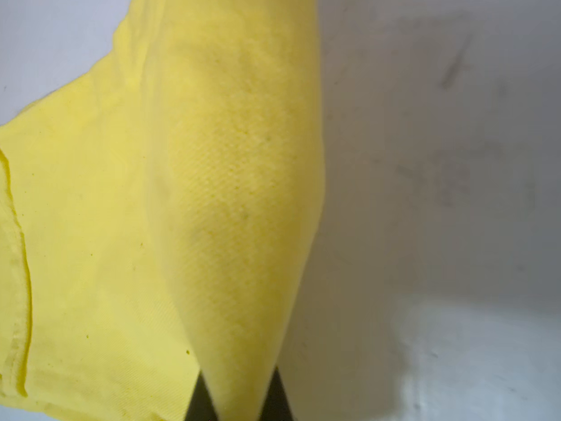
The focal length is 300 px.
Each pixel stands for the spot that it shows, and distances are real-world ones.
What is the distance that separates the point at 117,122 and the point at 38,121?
95mm

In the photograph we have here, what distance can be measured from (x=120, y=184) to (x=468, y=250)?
18.2 centimetres

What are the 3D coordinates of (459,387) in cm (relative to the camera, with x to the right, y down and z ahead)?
(7.0, 6.5, 14.1)

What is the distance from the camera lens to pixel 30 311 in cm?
22.8

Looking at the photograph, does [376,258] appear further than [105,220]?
No

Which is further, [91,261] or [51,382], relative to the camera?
[51,382]

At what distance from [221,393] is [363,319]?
95 millimetres

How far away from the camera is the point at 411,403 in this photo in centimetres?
14.8

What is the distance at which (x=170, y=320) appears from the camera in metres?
0.166

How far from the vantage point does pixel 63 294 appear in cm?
20.9

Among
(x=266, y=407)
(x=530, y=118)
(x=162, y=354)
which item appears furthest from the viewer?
(x=162, y=354)

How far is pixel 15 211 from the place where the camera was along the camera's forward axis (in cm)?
22.3

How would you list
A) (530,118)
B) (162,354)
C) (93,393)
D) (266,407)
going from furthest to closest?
(93,393)
(162,354)
(530,118)
(266,407)

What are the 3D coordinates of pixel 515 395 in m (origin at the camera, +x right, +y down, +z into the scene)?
(0.086, 0.064, 0.135)

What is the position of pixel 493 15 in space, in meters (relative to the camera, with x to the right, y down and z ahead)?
(0.080, -0.070, 0.126)

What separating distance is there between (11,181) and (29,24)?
5.21 inches

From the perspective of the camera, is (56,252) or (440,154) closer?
(440,154)

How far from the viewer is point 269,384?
0.263ft

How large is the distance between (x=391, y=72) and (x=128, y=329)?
196 millimetres

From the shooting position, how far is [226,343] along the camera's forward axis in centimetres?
7.1

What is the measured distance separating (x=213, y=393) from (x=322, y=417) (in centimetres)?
11.0

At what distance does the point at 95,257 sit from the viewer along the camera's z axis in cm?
19.2

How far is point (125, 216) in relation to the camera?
6.98 inches
